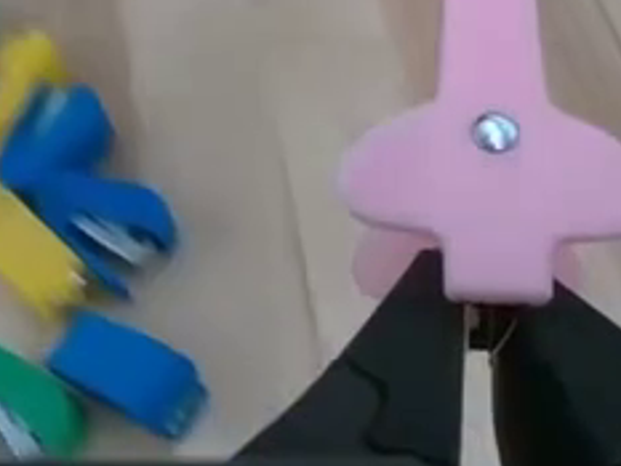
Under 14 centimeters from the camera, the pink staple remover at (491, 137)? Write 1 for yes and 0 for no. 1
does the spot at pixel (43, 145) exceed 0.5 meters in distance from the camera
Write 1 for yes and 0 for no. 0
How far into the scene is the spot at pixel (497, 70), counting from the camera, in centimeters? 9.3
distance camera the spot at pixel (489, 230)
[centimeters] 8.5
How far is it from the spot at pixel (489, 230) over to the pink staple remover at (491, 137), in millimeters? 10
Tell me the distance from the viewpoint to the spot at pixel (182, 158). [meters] 0.275
